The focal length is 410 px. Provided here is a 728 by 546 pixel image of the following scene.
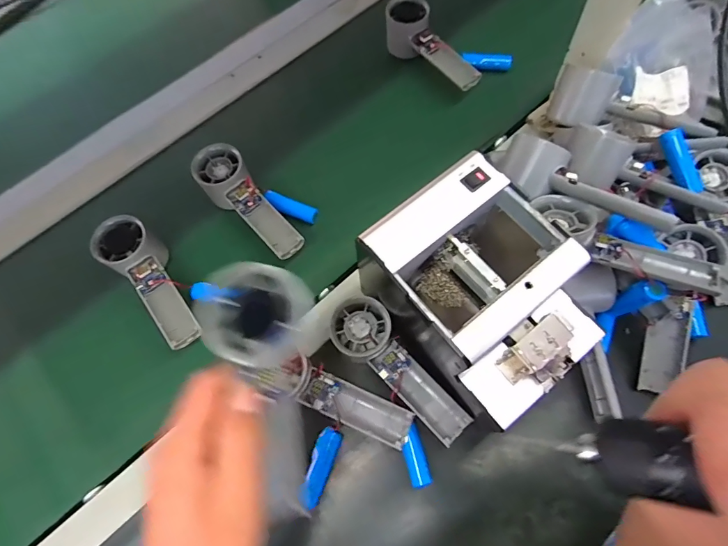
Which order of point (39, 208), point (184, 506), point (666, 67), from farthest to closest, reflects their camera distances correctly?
point (39, 208) → point (666, 67) → point (184, 506)

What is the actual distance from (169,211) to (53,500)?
323 millimetres

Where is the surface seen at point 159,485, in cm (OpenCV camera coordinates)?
(-10.8, 11.2, 21.8)

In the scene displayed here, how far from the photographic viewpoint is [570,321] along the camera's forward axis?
0.35 metres

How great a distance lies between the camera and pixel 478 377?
332mm

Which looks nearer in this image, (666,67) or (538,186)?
(538,186)

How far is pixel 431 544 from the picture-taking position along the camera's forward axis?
365 millimetres

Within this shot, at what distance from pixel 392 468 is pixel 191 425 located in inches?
8.78

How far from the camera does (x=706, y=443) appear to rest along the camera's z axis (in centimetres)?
15.9

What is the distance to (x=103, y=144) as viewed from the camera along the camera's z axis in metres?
0.56

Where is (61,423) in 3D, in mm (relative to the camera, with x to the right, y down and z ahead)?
(-303, 151, 416)

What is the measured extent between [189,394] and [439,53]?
51.0cm

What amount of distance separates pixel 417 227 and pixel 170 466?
8.66 inches

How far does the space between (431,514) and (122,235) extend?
41.6 centimetres

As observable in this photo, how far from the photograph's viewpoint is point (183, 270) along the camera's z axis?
0.48 m

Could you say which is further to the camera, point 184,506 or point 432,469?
point 432,469

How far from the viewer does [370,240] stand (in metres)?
0.31

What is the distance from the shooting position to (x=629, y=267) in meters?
0.34

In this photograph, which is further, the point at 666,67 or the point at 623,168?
the point at 666,67

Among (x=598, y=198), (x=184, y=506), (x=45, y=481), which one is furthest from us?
(x=45, y=481)

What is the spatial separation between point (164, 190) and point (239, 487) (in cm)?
43.4

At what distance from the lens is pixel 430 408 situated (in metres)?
0.38

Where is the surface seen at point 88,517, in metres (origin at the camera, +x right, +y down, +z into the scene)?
(-0.257, 0.229, 0.387)
